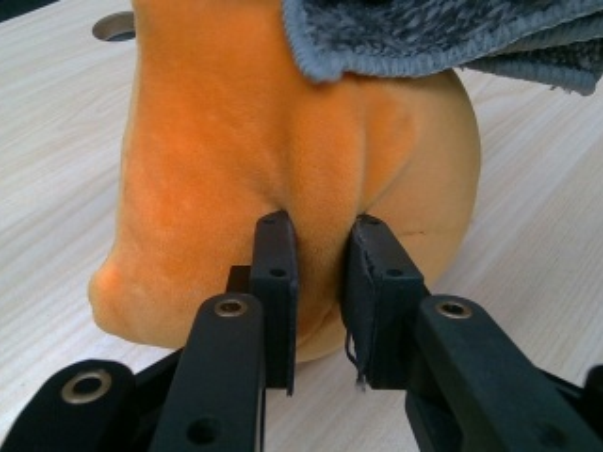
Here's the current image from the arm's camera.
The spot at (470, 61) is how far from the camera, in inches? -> 3.9in or so.
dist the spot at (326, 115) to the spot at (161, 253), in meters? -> Around 0.048m, point to point.
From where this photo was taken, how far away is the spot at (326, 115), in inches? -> 3.4in from the camera.
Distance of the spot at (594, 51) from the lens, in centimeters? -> Somewhere near 11.2cm.
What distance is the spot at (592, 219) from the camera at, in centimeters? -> About 21.5cm.
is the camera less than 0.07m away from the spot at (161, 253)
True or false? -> false
